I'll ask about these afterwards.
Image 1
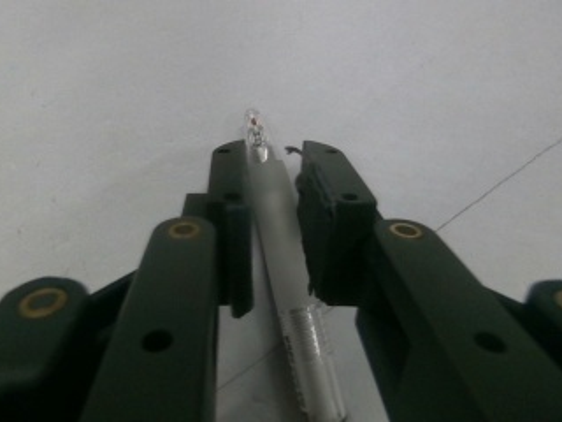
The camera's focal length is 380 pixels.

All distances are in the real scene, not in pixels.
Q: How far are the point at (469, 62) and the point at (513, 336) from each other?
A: 91 millimeters
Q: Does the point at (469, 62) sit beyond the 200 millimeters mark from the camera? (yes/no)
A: no
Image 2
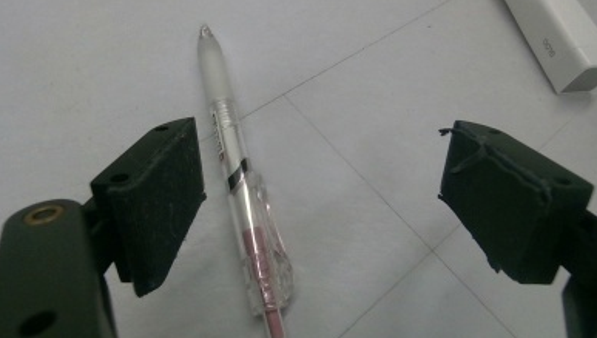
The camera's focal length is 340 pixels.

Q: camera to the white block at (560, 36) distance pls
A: 155 millimeters
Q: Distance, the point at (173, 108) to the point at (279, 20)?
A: 77 millimeters
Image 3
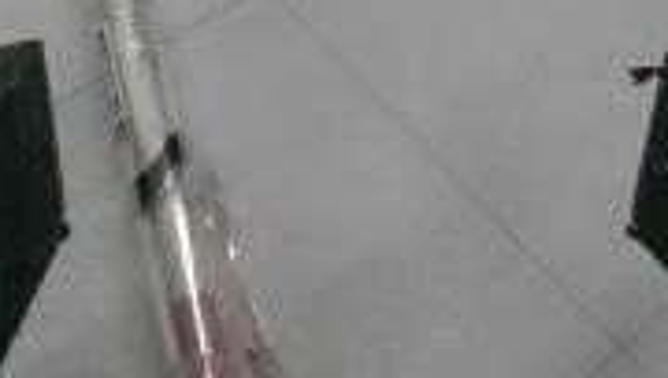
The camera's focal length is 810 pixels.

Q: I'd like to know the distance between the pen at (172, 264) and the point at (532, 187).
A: 62 millimeters
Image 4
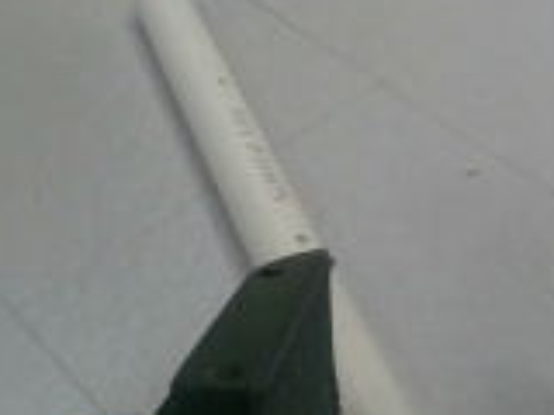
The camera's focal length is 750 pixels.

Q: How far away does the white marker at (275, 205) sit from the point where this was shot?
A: 143 millimeters
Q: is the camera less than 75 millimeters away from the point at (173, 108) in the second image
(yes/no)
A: no
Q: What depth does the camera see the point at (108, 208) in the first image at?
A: 102 millimeters
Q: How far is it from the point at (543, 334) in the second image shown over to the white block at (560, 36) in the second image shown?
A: 132 millimeters
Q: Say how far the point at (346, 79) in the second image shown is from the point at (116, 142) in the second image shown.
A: 107 millimeters
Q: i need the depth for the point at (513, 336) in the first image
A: 57 millimeters
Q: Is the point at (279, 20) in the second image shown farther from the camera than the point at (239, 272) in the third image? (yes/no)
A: yes
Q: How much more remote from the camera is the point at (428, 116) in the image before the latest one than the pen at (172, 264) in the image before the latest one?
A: 22 millimeters
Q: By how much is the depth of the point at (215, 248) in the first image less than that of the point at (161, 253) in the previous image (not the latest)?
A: 51 millimeters
